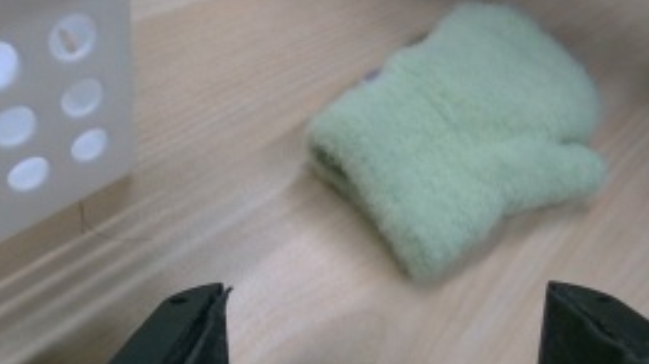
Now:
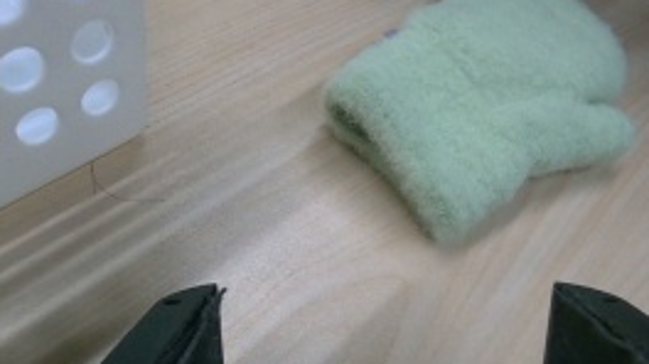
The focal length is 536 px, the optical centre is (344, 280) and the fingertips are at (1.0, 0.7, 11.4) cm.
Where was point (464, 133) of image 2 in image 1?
[440, 175]
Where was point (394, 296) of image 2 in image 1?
[371, 332]
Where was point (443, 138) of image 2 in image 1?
[420, 180]
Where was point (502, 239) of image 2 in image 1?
[477, 275]
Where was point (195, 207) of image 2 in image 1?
[180, 246]
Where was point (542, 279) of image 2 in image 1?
[514, 313]
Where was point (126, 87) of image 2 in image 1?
[114, 134]
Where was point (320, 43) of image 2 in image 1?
[304, 81]
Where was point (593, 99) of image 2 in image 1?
[566, 139]
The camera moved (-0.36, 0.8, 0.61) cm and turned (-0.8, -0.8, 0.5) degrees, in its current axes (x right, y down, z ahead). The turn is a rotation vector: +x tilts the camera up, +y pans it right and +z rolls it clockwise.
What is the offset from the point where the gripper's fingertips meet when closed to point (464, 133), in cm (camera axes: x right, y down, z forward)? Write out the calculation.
In image 1: (440, 175)
Lens distortion: small
Corrected for the turn = (440, 175) rotated by (0.8, 0.8, -0.5) degrees = (447, 166)
Shift in y = 166 - 133 = 33 px
Pixels from centre = 166 - 280 = -114 px
Depth = (focal length · move down - pixels from centre · move ahead) / shift = (536 · 0.8 - (-114) · 0.61) / 33 = (428.8 - (-69.54)) / 33 = 498.34 / 33 = 15.1 cm
Right of the camera = (x - centre x) · depth / focal length = (464 - 344) · 15.1 / 536 = 3.4 cm
Down from the camera = (y - centre y) · depth / focal length = (133 - 280) · 15.1 / 536 = -4.1 cm
From the fingertips = (right, down, depth) - fingertips = (3.4, -4.1, 15.1) - (1.0, 0.7, 11.4) = (2.4, -4.8, 3.7) cm
Would closing now pinch that exact spot? no
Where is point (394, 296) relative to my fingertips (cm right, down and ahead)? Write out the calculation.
In image 1: (371, 332)
Lens distortion: small
Corrected for the turn = (371, 332) rotated by (0.8, 0.8, -0.5) degrees = (379, 324)
Shift in y = 324 - 296 = 28 px
Pixels from centre = 324 - 280 = 44 px
Depth = (focal length · move down - pixels from centre · move ahead) / shift = (536 · 0.8 - 44 · 0.61) / 28 = (428.8 - 26.84) / 28 = 401.96 / 28 = 14.4 cm
Right of the camera = (x - centre x) · depth / focal length = (394 - 344) · 14.4 / 536 = 1.3 cm
Down from the camera = (y - centre y) · depth / focal length = (296 - 280) · 14.4 / 536 = 0.4 cm
From the fingertips = (right, down, depth) - fingertips = (1.3, 0.4, 14.4) - (1.0, 0.7, 11.4) = (0.3, -0.3, 3.0) cm
Would closing now pinch that exact spot? no
